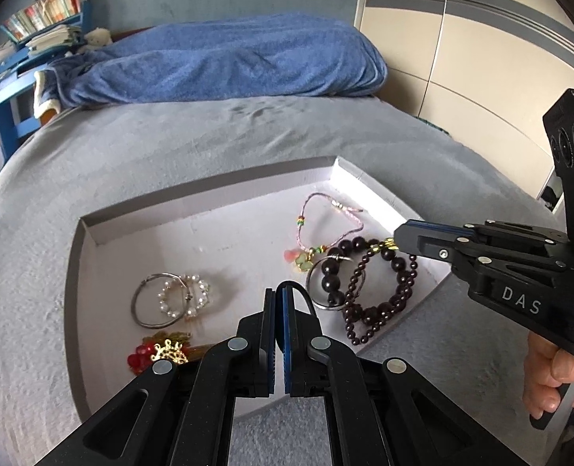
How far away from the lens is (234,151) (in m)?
0.350

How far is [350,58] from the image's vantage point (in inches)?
28.65

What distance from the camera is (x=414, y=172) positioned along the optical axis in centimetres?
38.4

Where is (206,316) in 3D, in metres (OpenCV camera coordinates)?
(-0.056, 0.057, 0.155)

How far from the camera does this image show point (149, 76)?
1.938 ft

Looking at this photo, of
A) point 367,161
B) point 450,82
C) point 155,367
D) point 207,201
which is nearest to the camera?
point 155,367

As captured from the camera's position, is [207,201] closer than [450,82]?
Yes

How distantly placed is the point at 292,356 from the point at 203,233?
163mm

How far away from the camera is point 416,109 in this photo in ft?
4.070

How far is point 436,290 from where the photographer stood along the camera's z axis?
7.62 inches

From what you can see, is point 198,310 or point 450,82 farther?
point 450,82

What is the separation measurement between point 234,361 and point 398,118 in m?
0.866

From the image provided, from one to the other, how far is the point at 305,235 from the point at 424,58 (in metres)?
1.576

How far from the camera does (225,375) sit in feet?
0.198

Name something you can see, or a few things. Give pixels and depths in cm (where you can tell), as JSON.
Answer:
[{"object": "silver bangle", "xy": [138, 311]}, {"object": "blue blanket", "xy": [221, 59], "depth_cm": 64.8}, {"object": "pink string bracelet", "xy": [301, 223]}, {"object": "wardrobe", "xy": [478, 55]}, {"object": "pearl bracelet", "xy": [201, 290]}, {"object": "dark bead bracelet", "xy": [330, 282]}]

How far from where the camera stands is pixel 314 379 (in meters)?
0.065

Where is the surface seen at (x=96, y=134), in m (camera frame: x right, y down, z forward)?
(-0.428, -0.227, 0.393)
